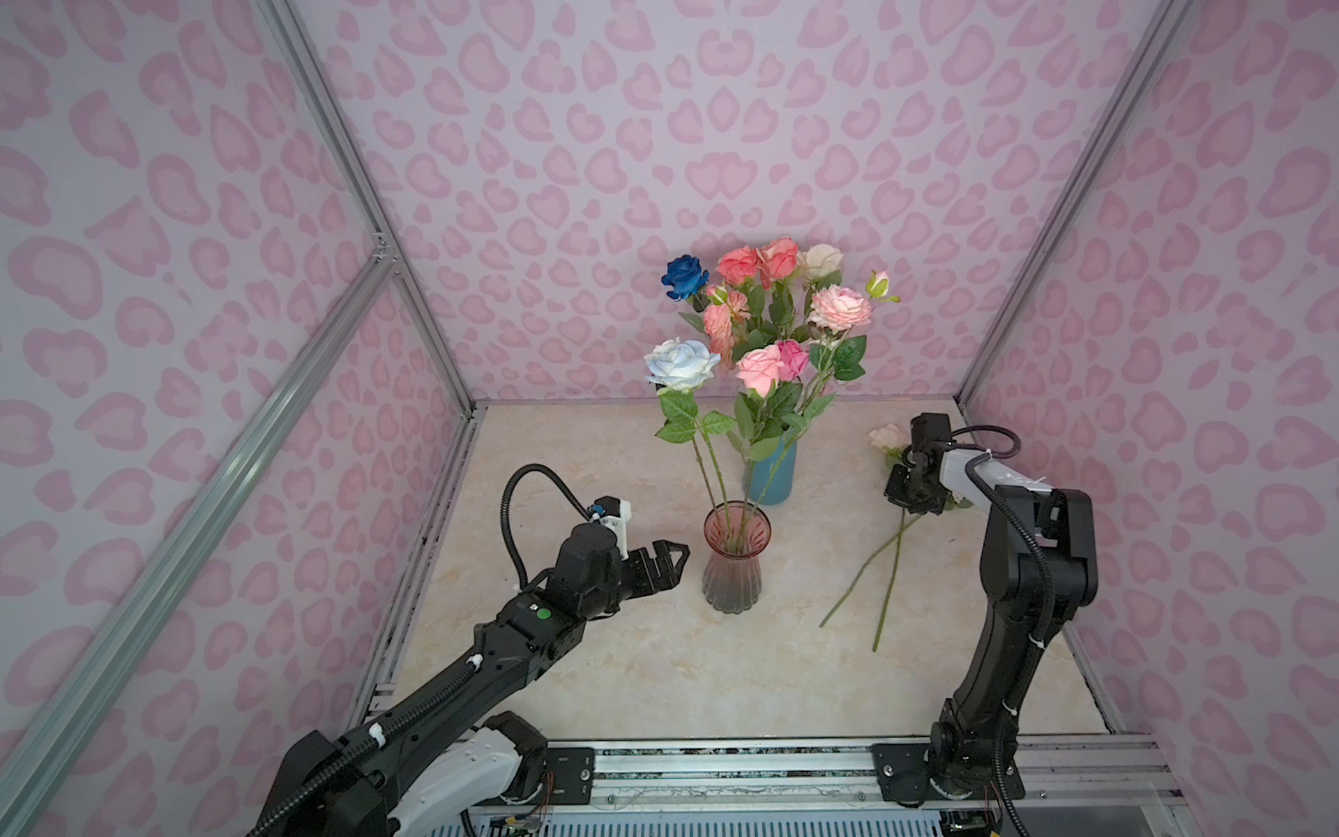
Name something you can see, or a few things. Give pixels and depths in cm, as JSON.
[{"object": "red ribbed glass vase", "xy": [736, 532], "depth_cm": 82.2}, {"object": "coral pink artificial rose", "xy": [736, 265], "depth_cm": 81.4}, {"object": "blue artificial rose", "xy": [686, 277], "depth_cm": 79.3}, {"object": "pink carnation spray stem", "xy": [720, 318], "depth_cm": 76.3}]
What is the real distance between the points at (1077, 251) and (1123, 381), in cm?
24.9
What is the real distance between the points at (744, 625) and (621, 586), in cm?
29.8
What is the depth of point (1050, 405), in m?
1.002
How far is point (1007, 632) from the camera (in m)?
0.579
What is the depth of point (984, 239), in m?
0.970
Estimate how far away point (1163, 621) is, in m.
0.767
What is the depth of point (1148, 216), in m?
0.775
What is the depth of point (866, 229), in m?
0.960
